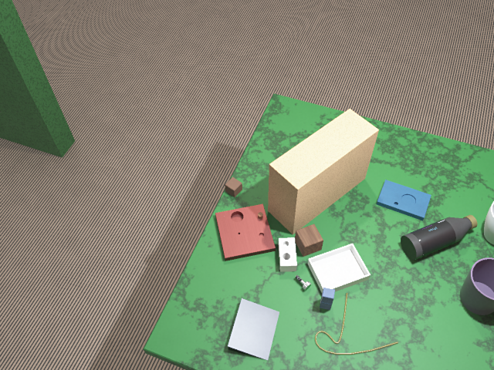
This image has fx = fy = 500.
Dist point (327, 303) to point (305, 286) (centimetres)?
~6.1 centimetres

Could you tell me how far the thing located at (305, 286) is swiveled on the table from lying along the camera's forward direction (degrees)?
~40°

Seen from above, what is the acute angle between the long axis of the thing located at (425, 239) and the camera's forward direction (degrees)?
~68°

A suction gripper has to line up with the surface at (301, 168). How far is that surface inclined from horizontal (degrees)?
~0°

